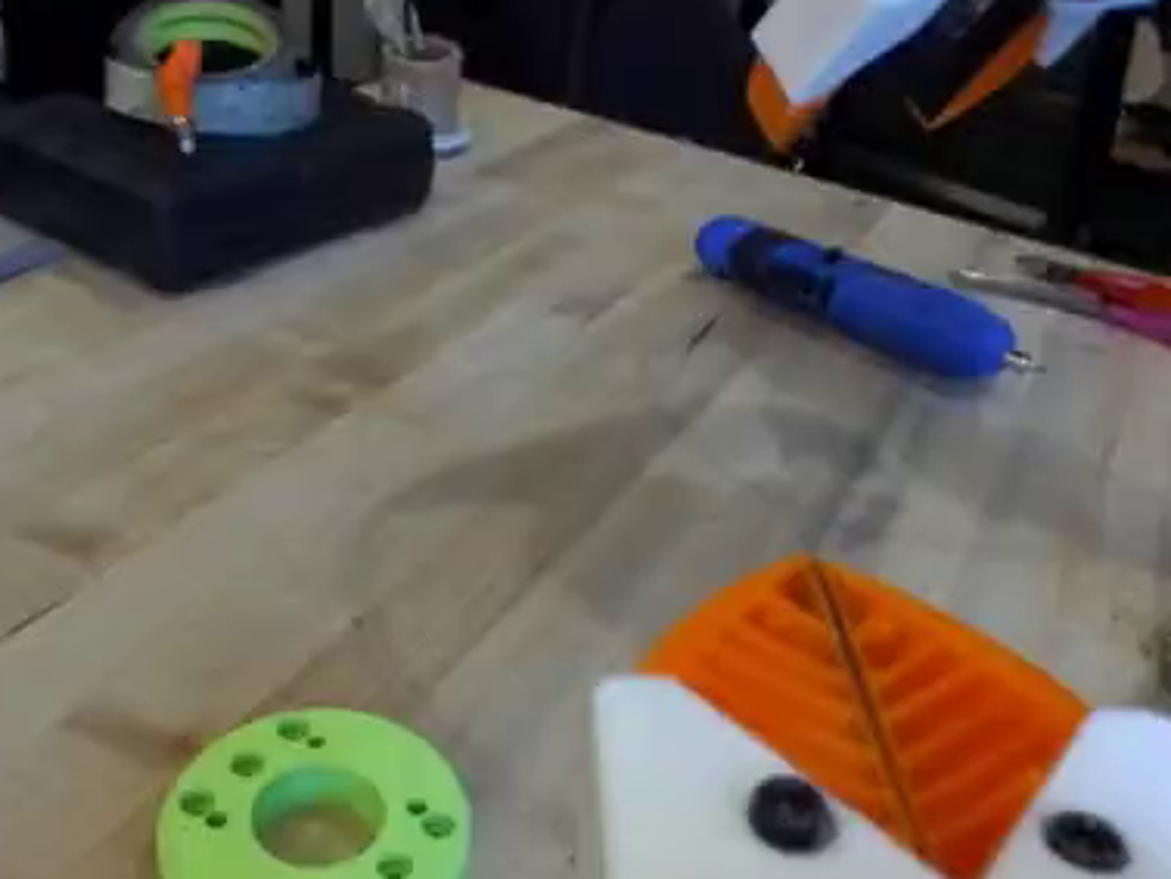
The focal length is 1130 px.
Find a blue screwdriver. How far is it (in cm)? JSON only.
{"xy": [905, 318], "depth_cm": 64.6}
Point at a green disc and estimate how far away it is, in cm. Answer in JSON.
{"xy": [312, 821], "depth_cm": 34.2}
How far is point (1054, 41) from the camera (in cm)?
46.6
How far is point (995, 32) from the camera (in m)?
0.46
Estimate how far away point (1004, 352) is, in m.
0.63
